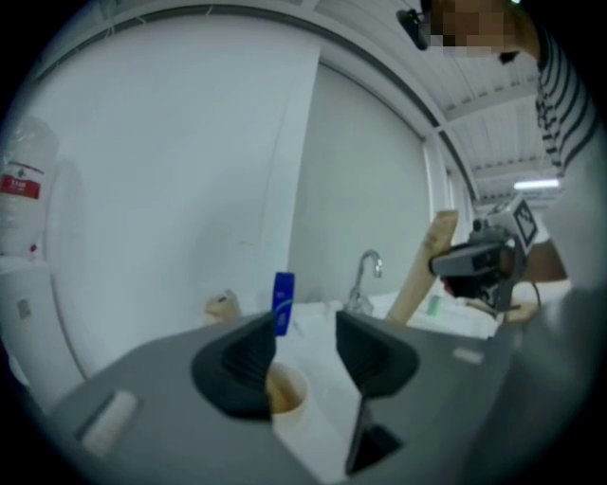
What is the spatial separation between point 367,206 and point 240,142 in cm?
73.2

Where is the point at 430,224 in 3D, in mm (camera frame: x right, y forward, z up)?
(1329, 1226, 202)

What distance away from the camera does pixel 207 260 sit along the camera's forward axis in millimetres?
351

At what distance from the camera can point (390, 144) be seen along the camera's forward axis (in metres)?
0.95

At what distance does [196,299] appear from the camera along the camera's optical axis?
0.34 metres

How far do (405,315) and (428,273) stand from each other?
0.222 ft

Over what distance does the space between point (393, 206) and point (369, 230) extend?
1.106 ft

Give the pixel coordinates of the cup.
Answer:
(285, 397)

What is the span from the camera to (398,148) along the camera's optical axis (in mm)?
1003

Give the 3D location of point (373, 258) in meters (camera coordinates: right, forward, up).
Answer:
(0.201, 0.395, -0.045)

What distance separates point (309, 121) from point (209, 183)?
661mm

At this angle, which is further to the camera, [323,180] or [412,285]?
[323,180]

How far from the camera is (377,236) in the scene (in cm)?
84.5

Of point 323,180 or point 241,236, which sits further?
point 323,180

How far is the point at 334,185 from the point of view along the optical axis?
70.9 cm

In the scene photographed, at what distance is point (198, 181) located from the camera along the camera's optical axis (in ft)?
1.09

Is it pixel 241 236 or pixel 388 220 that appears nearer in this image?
pixel 241 236

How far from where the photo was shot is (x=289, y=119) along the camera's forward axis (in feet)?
1.42
